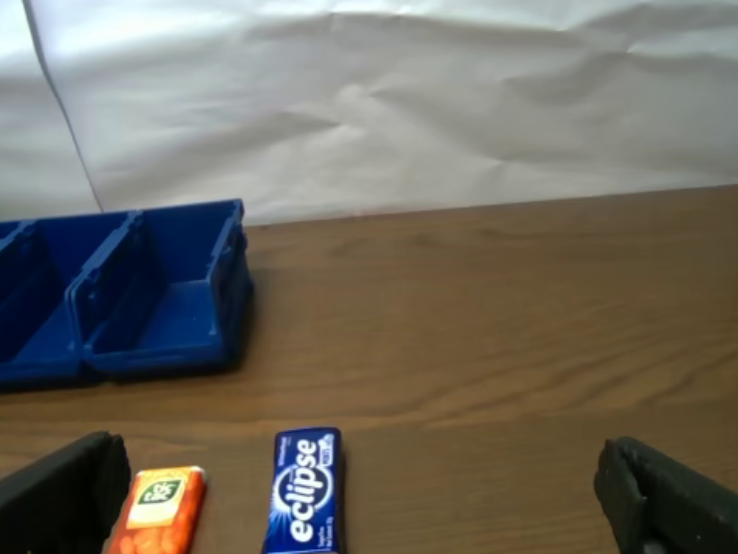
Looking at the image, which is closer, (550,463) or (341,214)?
(550,463)

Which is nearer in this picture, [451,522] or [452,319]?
[451,522]

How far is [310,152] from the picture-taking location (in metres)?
0.561

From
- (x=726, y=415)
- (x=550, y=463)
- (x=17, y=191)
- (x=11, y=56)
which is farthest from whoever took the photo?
(x=17, y=191)

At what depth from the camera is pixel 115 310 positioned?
38.7cm

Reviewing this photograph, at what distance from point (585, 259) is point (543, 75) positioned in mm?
201

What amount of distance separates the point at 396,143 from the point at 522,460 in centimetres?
37.3

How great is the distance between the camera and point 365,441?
0.316 m

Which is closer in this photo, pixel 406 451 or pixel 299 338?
pixel 406 451

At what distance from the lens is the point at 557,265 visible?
0.486 m

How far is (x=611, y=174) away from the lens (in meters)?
0.597

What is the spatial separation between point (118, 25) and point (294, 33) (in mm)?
170

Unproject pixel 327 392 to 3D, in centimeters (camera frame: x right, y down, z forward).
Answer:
(-2.9, 8.1, 35.7)

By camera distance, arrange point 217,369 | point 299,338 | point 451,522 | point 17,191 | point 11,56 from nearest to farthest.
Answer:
point 451,522
point 217,369
point 299,338
point 11,56
point 17,191

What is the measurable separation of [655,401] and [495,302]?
0.147 m

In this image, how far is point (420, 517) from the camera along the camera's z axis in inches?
10.55

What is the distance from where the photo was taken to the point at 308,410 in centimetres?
34.2

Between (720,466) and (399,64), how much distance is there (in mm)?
433

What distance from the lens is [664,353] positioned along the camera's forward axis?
36.7 cm

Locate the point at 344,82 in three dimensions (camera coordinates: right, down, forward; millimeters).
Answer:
(-26, -200, 524)

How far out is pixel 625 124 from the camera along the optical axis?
569 millimetres

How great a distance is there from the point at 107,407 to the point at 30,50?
375 mm

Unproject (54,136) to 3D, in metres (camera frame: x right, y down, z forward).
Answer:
(-0.337, -0.150, 0.540)
